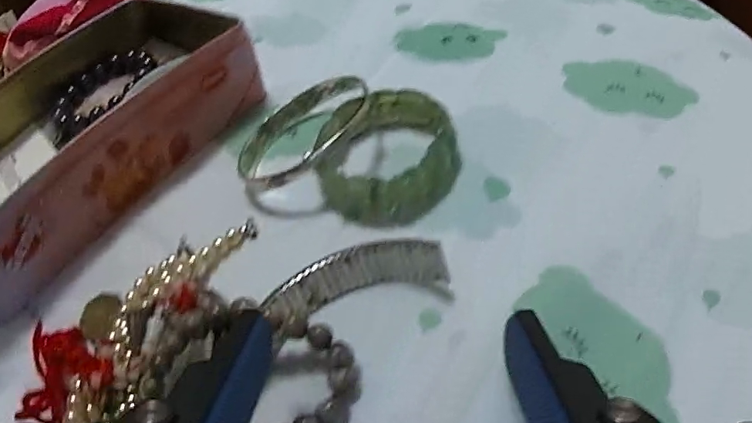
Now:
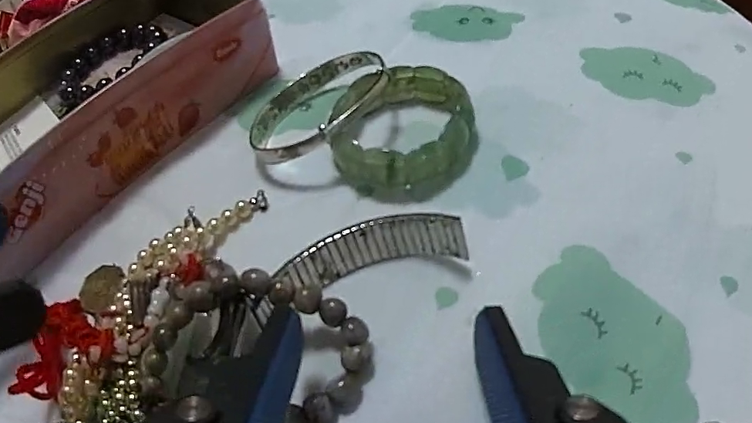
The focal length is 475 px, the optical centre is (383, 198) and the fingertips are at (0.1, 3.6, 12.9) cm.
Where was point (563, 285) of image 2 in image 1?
[545, 305]
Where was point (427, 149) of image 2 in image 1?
[409, 174]
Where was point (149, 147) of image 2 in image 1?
[142, 177]
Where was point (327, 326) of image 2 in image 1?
[314, 351]
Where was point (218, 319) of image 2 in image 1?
[211, 346]
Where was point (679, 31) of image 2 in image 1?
[663, 40]
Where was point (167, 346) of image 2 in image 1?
[164, 373]
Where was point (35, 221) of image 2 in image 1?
[34, 252]
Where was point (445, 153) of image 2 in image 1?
[427, 177]
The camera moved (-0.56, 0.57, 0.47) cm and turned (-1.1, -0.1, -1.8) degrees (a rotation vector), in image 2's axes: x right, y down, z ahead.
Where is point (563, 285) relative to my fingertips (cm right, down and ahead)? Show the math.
In image 1: (545, 305)
Lens distortion: too large to triangulate
Estimated depth ≈ 14.0 cm
Right of the camera ≈ 5.7 cm
Down from the camera ≈ 2.7 cm
From the fingertips = (right, down, depth) - fingertips = (5.7, 2.7, 14.0) - (0.1, 3.6, 12.9) = (5.6, -0.9, 1.1) cm
Between the fingers? no
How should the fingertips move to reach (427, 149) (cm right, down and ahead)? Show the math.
In image 1: (409, 174)
Lens distortion: small
With the camera's turn undone = (409, 174) rotated by (1.1, 0.1, 1.8) degrees = (411, 166)
Shift in y = 166 - 149 = 17 px
Pixels from centre = 166 - 198 = -32 px
Depth = (focal length * move down - pixels from centre * move ahead) / shift = (475 * 0.57 - (-32) * 0.47) / 17 = (270.75 - (-15.04)) / 17 = 285.79 / 17 = 16.8 cm
Right of the camera = (x - centre x) * depth / focal length = (427 - 383) * 16.8 / 475 = 1.6 cm
Down from the camera = (y - centre y) * depth / focal length = (149 - 198) * 16.8 / 475 = -1.7 cm
From the fingertips = (right, down, depth) - fingertips = (1.6, -1.7, 16.8) - (0.1, 3.6, 12.9) = (1.5, -5.3, 3.9) cm
Between the fingers? no
